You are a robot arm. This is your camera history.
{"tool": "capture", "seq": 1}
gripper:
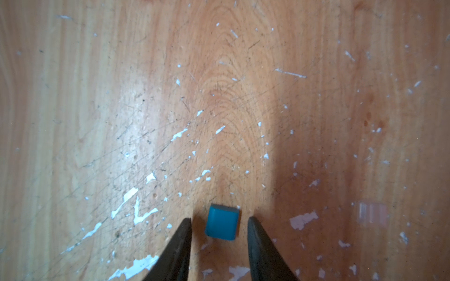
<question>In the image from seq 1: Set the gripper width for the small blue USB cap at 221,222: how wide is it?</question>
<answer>2.0 centimeters</answer>
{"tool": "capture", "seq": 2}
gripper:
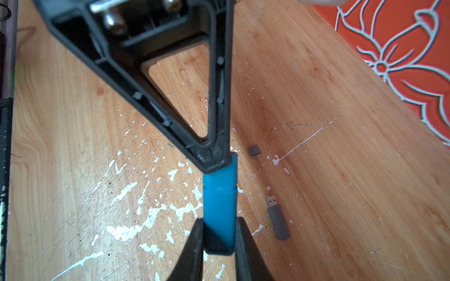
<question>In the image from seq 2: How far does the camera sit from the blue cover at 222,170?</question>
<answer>8.9 centimeters</answer>
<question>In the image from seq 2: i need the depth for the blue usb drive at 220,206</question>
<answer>9.0 centimeters</answer>
